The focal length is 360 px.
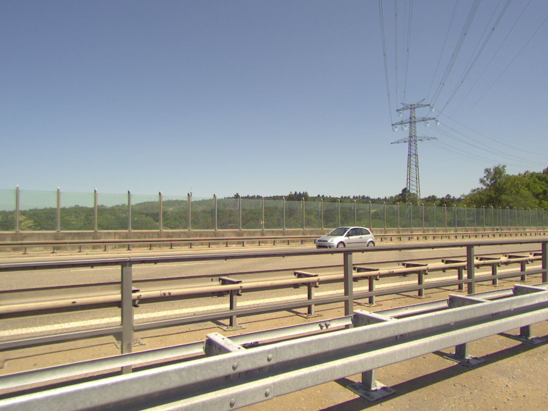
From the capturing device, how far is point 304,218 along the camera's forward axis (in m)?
30.3

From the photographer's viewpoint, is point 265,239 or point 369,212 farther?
point 369,212

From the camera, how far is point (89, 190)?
21063 millimetres

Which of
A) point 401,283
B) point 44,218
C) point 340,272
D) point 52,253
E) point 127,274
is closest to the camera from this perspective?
point 340,272

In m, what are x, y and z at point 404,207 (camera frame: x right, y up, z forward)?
(13.39, -0.22, 38.23)

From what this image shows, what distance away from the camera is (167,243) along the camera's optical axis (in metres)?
23.5

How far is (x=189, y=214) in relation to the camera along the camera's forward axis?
24662 millimetres

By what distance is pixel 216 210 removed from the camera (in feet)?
84.0

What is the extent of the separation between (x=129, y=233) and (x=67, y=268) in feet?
35.5

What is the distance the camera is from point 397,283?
28.8 feet

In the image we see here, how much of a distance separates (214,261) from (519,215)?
52.2 meters

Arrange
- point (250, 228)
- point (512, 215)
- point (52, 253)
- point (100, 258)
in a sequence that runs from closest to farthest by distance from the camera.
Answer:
point (100, 258) → point (52, 253) → point (250, 228) → point (512, 215)

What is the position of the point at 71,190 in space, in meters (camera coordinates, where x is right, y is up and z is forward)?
(-11.92, 0.83, 20.50)

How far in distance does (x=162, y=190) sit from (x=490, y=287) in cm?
1986

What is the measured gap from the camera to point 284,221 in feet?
95.4

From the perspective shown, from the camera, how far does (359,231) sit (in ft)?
73.2

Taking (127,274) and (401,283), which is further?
(127,274)

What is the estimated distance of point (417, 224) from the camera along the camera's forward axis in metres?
39.0

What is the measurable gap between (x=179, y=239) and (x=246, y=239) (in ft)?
19.2

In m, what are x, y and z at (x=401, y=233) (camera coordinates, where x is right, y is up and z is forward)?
(12.75, -2.72, 37.27)

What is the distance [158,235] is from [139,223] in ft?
4.60

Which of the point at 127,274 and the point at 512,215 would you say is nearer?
the point at 127,274

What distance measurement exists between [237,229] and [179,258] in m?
11.3
